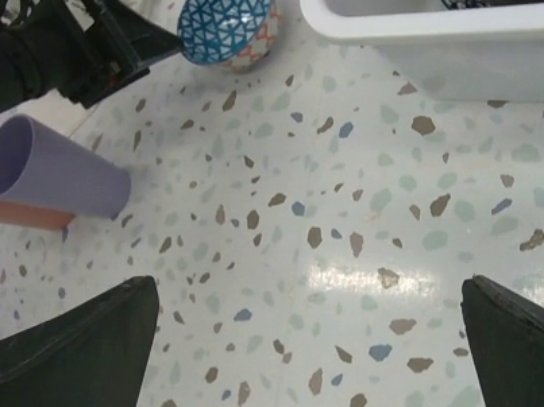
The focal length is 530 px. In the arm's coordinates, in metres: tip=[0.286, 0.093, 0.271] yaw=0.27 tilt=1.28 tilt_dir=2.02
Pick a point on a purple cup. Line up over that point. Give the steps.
Purple cup: at (35, 166)
Going straight down, the gripper lands at: (505, 360)
Error right in the picture ≈ -0.371 m
Error up in the picture ≈ 0.181 m
Picture right, in the arm's axes = (cos(yaw), sin(yaw)) = (cos(0.27), sin(0.27)) = (0.964, 0.267)
Picture up, in the arm's axes = (-sin(yaw), cos(yaw)) = (-0.267, 0.964)
Move = error right × picture right + error up × picture up = -0.371 × (0.964, 0.267) + 0.181 × (-0.267, 0.964) = (-0.406, 0.075) m
Goal = tip + move = (0.286, 0.093) + (-0.406, 0.075) = (-0.120, 0.168) m
Length of the move = √((-0.406)² + 0.075²) = 0.413 m
Lined up already (within 0.02 m)? 0.413 ≥ 0.02, so no
